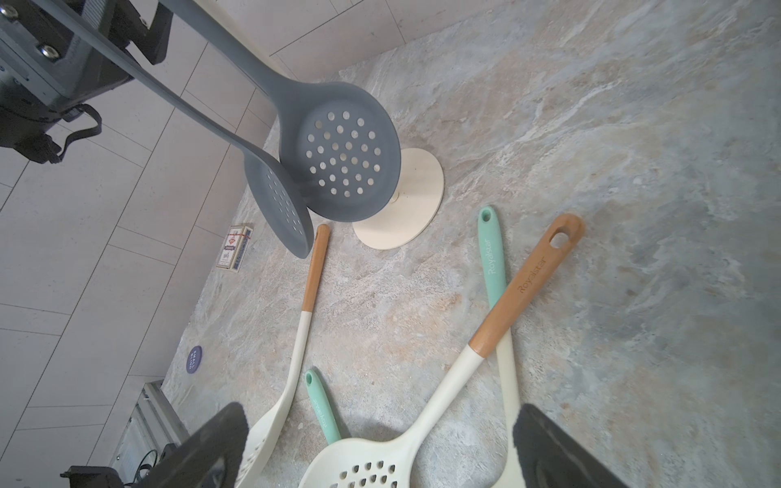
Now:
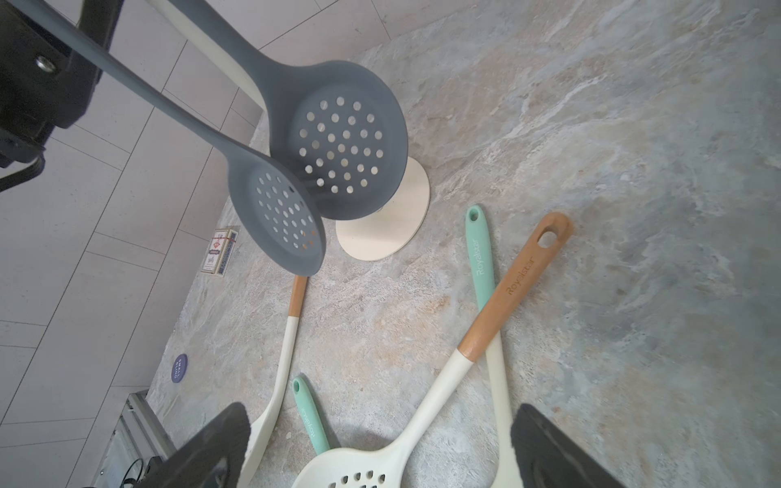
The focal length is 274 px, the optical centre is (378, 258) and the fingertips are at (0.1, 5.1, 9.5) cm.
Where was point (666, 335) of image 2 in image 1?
[675, 336]
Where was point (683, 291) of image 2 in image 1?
[693, 293]
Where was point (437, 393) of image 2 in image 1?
[447, 388]
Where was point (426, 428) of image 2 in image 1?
[436, 421]
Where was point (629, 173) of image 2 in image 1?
[641, 176]
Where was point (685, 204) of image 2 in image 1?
[697, 208]
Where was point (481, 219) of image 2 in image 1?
[493, 220]
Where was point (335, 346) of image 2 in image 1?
[347, 341]
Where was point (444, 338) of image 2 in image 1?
[454, 335]
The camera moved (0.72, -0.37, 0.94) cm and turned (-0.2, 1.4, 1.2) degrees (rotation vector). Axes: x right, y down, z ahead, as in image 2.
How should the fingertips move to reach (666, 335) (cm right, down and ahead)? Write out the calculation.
Match in image 1: (675, 336)
Lens distortion: small
Without the rotation = (675, 336) rotated by (0.2, -1.4, -1.2) degrees = (662, 327)
Parallax in y = 327 - 335 = -8 px, too small to triangulate
Estimated depth: about 18.6 cm
Right of the camera: about 19.6 cm
Down from the camera: about 4.9 cm
Offset = (right, down, depth) - fingertips = (19.6, 4.9, 18.6) - (0.1, 5.1, 9.5) = (19.5, -0.2, 9.1) cm
Between the fingers? no
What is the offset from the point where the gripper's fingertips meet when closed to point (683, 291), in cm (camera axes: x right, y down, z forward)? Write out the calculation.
Match in image 1: (693, 293)
Lens distortion: small
Without the rotation = (693, 293) rotated by (0.2, -1.4, -1.2) degrees = (678, 285)
Parallax in y = 285 - 291 = -6 px, too small to triangulate
Estimated depth: about 18.7 cm
Right of the camera: about 20.9 cm
Down from the camera: about 2.1 cm
Offset = (right, down, depth) - fingertips = (20.9, 2.1, 18.7) - (0.1, 5.1, 9.5) = (20.8, -3.0, 9.2) cm
Between the fingers? no
